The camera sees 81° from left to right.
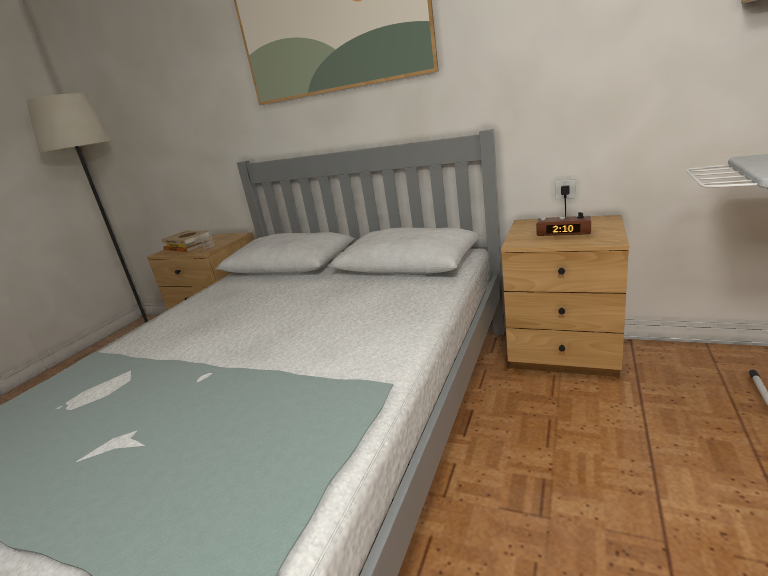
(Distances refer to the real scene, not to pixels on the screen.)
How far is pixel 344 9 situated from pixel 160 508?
2.082 metres

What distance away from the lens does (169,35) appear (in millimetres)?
2463

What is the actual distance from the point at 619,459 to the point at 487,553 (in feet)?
1.917

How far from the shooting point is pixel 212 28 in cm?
235.1

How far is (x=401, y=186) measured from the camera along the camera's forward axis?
2316mm

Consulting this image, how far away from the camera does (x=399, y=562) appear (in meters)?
1.050

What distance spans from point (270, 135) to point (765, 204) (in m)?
2.313

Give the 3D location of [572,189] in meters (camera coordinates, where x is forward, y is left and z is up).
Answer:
(2.008, -0.845, 0.442)

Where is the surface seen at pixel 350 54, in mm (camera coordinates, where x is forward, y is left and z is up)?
(2122, 159, 1107)

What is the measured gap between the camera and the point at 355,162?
231.6 cm

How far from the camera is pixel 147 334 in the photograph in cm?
183.1

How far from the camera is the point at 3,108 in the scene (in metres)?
2.657

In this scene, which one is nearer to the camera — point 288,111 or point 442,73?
point 442,73

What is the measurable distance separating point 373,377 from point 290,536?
52.2 centimetres

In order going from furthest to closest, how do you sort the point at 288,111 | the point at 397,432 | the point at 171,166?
1. the point at 171,166
2. the point at 288,111
3. the point at 397,432

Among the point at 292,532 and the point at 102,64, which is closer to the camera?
the point at 292,532

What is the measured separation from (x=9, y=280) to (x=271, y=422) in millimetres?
2524

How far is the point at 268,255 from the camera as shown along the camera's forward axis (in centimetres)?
222.0

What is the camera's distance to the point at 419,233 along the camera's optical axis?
6.735ft

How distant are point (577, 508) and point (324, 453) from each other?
867 mm

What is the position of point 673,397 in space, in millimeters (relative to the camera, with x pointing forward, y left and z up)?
(1760, -1138, -430)

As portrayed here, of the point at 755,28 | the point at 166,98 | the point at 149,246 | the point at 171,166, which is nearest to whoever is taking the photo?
the point at 755,28

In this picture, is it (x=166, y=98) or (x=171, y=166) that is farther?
(x=171, y=166)
